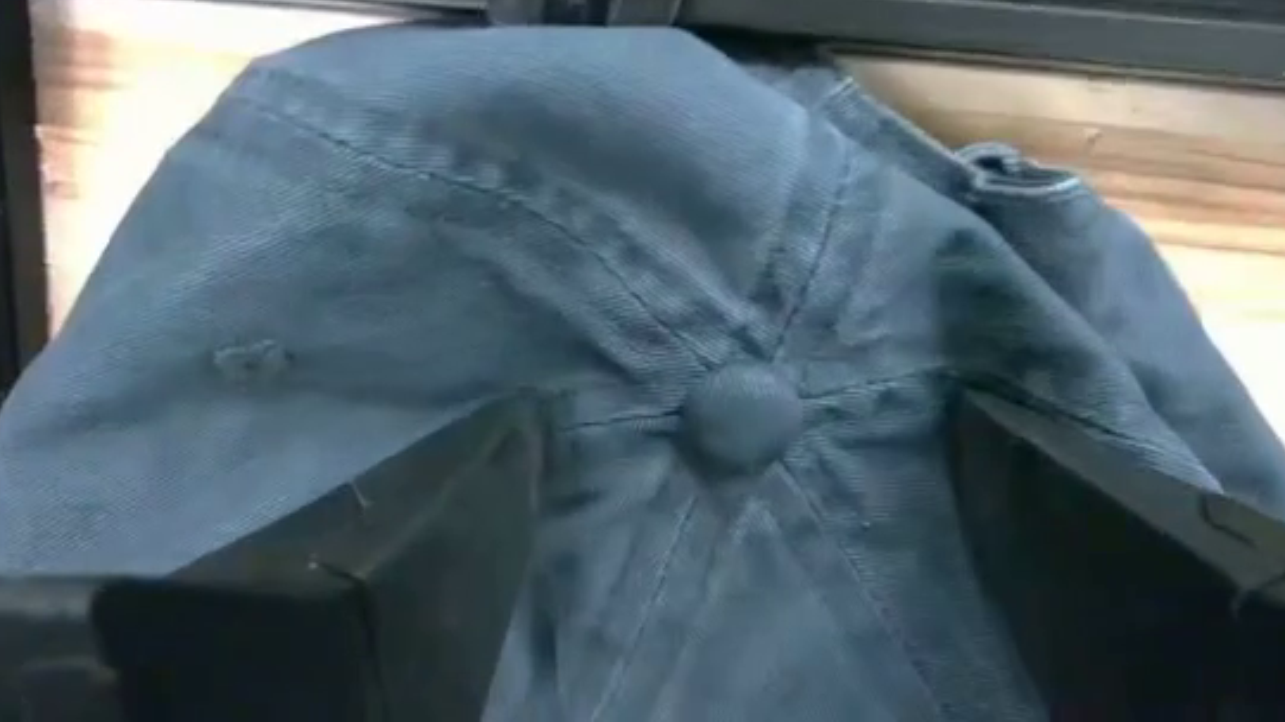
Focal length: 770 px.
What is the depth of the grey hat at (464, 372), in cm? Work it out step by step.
Actual size ≈ 15.7 cm
Edges: (36, 365), (1240, 385)
Size in pixels = √((1240 − 36)² + (385 − 365)²) = 1204 px
Distance = focal length × actual size ÷ size in pixels = 770 × 15.7 ÷ 1204 = 10.0 cm
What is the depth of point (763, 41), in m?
0.123
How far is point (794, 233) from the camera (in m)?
0.099
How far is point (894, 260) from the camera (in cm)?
10.1
